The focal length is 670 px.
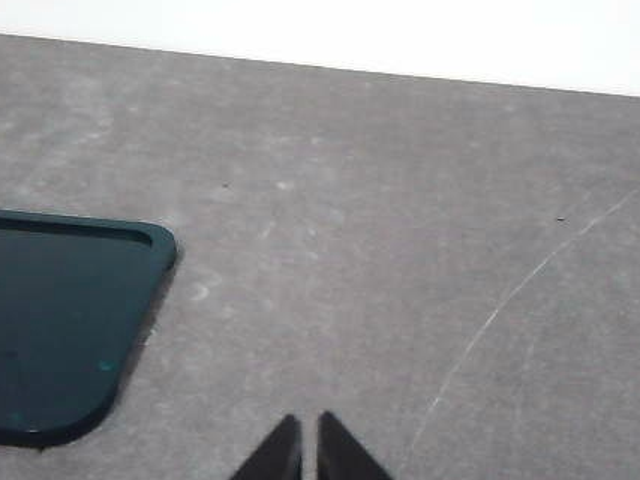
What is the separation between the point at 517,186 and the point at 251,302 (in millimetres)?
244

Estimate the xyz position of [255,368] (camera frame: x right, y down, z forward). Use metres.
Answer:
(-0.030, 0.059, 0.306)

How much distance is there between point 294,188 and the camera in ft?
1.532

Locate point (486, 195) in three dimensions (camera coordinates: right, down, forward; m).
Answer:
(0.117, -0.031, 0.482)

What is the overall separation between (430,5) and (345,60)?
96 mm

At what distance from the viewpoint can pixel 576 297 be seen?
0.380 m

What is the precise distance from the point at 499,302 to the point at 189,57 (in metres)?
0.456

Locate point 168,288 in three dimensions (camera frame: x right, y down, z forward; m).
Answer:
(-0.079, 0.026, 0.352)

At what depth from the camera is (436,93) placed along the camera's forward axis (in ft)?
2.193

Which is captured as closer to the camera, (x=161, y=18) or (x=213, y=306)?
(x=213, y=306)

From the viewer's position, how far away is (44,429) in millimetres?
256

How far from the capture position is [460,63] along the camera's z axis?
2.237 ft

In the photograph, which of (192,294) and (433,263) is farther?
(433,263)

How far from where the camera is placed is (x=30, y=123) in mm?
518

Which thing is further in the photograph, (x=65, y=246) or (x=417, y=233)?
(x=417, y=233)

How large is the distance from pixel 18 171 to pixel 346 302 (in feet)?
0.810

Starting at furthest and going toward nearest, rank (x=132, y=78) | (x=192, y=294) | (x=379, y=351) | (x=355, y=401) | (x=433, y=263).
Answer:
(x=132, y=78), (x=433, y=263), (x=192, y=294), (x=379, y=351), (x=355, y=401)

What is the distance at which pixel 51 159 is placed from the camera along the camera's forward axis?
1.542 feet

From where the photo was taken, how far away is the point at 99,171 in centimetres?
46.1

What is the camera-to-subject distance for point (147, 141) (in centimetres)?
51.0

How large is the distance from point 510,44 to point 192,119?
0.321 meters

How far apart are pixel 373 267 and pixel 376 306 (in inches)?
1.48

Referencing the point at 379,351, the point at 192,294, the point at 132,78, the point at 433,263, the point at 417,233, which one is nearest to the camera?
the point at 379,351
